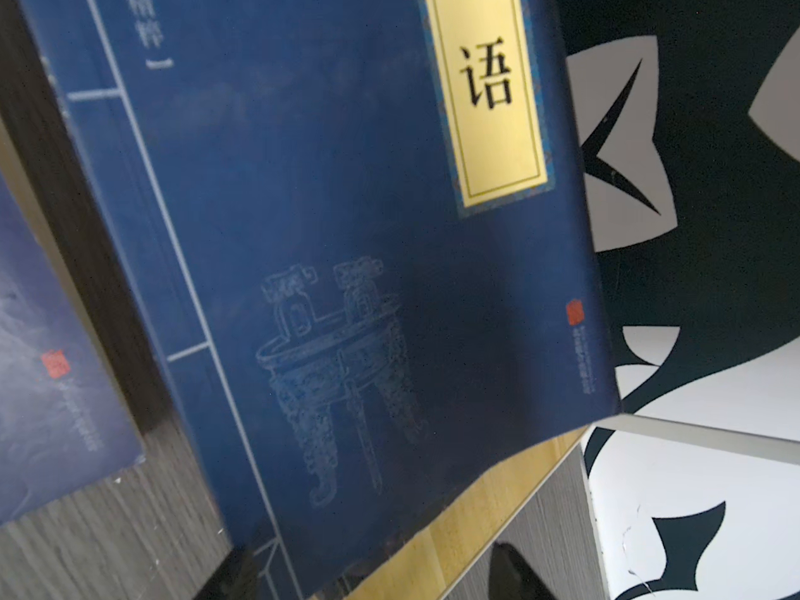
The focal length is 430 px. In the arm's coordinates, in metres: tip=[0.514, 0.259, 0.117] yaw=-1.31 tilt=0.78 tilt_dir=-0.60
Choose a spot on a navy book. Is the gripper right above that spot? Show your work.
Navy book: pixel (317, 105)
Where the gripper would land: (319, 526)
Gap right in the picture ≈ -0.007 m
Gap up in the picture ≈ 0.099 m
Picture right, in the arm's axes = (cos(yaw), sin(yaw)) = (cos(-1.31), sin(-1.31)) = (0.258, -0.966)
Picture up, in the arm's axes = (-sin(yaw), cos(yaw)) = (0.966, 0.258)
Move = gap right * picture right + gap up * picture up = -0.007 * (0.258, -0.966) + 0.099 * (0.966, 0.258) = (0.094, 0.032) m
New position = tip + move = (0.514, 0.259) + (0.094, 0.032) = (0.608, 0.291) m
Distance to move = sqrt(0.094^2 + 0.032^2) = 0.099 m
Lined up (within 0.02 m)? 0.099 >= 0.02, so no
